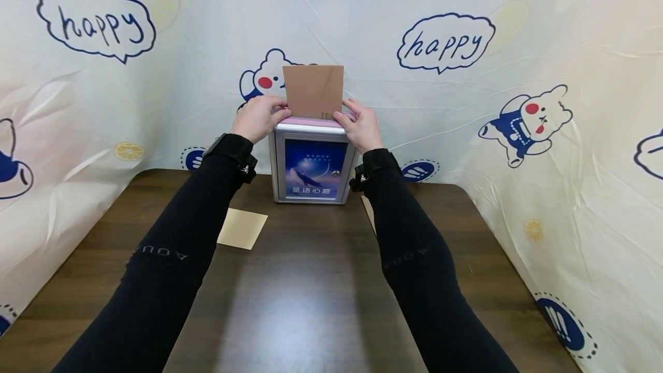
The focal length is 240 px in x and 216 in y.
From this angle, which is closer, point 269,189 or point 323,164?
point 323,164

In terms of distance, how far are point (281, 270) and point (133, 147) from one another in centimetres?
49.5

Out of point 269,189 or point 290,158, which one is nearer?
point 290,158

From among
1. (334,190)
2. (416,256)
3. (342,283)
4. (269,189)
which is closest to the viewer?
(416,256)

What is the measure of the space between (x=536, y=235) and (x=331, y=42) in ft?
2.039

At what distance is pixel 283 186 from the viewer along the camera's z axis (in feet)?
2.040

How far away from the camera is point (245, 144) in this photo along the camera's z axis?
382mm

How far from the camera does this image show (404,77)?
0.519m

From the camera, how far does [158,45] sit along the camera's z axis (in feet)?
1.455

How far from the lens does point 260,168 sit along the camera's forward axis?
0.749 meters

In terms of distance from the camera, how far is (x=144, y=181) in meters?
0.693

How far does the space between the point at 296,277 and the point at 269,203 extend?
0.806ft

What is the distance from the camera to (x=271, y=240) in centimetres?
58.5

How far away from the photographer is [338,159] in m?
0.556

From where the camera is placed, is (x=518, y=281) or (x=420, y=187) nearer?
(x=518, y=281)

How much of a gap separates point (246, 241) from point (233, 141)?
0.994 ft

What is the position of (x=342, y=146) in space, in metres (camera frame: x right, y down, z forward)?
(0.018, -0.096, 0.527)

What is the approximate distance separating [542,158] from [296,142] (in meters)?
0.545

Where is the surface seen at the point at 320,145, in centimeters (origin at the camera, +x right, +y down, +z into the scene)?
(-2.9, -9.7, 51.8)

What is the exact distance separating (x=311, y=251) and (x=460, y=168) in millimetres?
575

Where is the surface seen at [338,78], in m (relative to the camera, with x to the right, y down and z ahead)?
(0.009, -0.225, 0.457)

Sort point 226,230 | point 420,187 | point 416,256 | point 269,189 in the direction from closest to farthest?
point 416,256, point 226,230, point 269,189, point 420,187

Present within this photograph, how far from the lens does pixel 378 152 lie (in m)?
0.412
